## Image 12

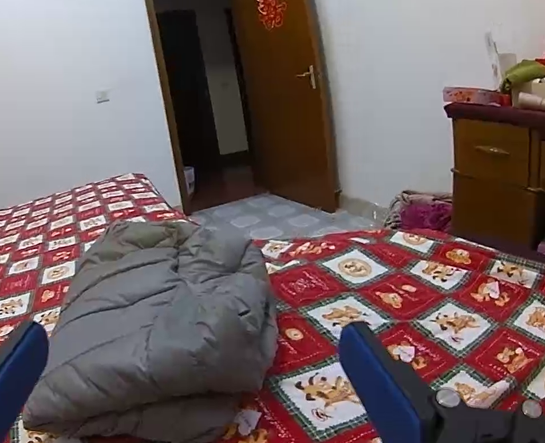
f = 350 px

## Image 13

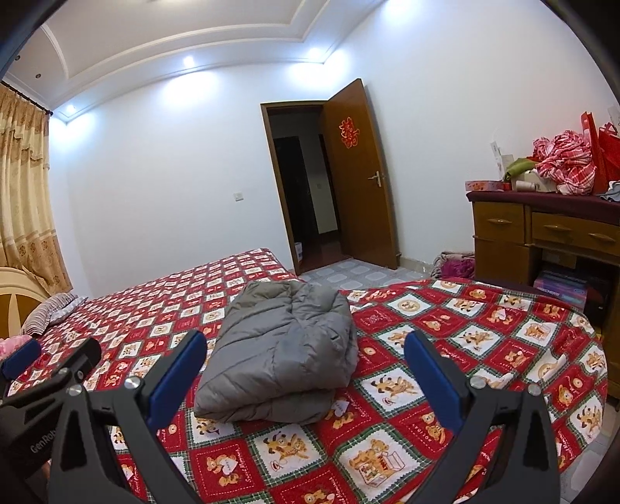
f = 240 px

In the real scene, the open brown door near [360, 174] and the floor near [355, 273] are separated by 3.5 ft, point to point.
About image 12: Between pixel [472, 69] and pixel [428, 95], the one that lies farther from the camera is pixel [428, 95].
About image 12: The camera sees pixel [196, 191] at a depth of 11.0 ft.
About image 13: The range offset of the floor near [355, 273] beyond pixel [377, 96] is 2.2 ft.
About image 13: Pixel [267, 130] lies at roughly 7.6 ft from the camera.
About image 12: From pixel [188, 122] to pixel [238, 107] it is 2.6 ft.
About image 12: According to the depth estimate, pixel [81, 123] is 6.8 ft from the camera.
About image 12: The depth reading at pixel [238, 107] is 14.4 ft.
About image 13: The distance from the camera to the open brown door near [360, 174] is 7.7 ft.
